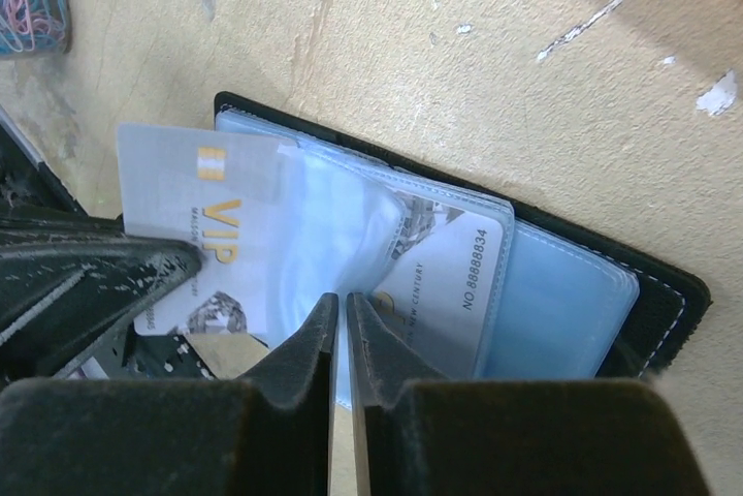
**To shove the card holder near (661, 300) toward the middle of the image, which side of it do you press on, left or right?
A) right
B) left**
A

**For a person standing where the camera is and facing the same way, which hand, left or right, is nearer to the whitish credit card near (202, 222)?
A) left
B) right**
A

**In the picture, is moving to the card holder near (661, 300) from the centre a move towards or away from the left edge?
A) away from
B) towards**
A

